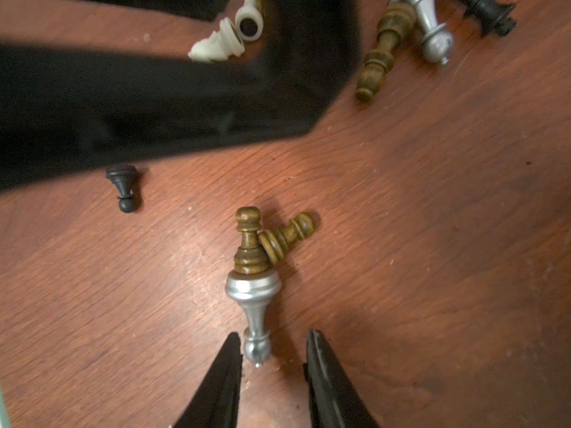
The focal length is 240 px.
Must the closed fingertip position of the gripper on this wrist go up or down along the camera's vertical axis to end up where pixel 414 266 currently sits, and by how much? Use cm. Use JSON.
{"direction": "up", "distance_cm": 2.7}

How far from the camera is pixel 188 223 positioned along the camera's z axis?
0.416ft

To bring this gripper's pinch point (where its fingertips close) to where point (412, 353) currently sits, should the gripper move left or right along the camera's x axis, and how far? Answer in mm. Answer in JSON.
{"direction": "right", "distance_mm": 58}

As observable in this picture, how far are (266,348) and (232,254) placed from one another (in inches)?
1.73

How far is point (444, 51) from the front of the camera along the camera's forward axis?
117 millimetres

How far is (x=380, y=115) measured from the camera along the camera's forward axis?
12.2 centimetres

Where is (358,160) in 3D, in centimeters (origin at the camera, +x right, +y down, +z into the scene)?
(3.6, -2.5, 12.1)

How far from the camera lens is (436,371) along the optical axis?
0.108 meters

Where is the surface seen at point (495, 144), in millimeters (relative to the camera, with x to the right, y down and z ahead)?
(99, -30, 116)

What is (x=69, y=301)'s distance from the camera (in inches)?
5.13

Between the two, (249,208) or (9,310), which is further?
(9,310)

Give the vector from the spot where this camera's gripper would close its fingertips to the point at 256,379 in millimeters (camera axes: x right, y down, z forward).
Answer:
(-12, 23, 19)

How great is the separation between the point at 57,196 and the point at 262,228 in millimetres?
124

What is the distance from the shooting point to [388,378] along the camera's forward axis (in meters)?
0.109

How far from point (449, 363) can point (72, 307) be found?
0.628 ft

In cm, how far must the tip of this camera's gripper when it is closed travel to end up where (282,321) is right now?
2.1

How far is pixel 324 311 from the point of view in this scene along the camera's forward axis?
4.52 inches

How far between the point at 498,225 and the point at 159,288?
0.167 m

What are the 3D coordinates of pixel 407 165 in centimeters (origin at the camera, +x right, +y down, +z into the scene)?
(5.9, -2.2, 11.9)

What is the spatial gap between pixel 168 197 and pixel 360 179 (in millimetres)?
102

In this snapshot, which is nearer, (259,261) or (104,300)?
(259,261)

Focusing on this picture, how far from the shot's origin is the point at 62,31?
5.83 inches

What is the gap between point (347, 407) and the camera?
6.1 centimetres

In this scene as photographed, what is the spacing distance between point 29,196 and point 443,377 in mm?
238
